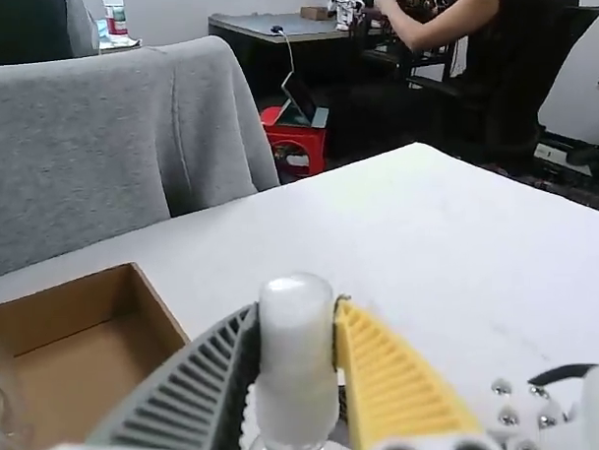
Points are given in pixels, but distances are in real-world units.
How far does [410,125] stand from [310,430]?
6.145ft

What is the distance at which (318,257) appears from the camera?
45.3cm

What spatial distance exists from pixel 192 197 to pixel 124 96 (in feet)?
0.512

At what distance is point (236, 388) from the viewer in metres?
0.097

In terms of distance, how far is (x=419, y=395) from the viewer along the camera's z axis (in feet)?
0.297

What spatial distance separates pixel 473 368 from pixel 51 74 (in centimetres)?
42.4

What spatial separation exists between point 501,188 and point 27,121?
54.6 cm

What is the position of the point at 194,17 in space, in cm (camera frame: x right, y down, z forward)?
(-63.9, -126.0, 271.3)

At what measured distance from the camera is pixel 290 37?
231.3 centimetres

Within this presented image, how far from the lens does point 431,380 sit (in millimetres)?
94

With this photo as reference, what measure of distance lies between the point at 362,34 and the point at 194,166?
7.265 feet

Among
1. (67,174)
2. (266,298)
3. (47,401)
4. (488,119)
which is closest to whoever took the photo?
(266,298)

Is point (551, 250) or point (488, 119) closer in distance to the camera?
point (551, 250)

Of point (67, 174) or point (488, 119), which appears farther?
point (488, 119)

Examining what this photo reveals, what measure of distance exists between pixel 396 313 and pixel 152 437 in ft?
1.074

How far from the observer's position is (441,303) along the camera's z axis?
0.399 metres

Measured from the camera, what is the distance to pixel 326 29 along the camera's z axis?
248.9 centimetres

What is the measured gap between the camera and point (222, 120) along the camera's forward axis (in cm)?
50.9

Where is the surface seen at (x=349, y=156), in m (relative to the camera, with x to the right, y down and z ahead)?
(0.240, -0.330, 2.121)

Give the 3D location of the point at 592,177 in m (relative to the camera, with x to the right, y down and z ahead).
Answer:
(1.542, -0.249, 2.329)

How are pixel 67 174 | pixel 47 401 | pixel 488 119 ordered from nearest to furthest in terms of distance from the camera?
1. pixel 47 401
2. pixel 67 174
3. pixel 488 119

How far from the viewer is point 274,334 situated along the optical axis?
0.379 ft

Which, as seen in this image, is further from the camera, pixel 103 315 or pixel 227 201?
pixel 227 201
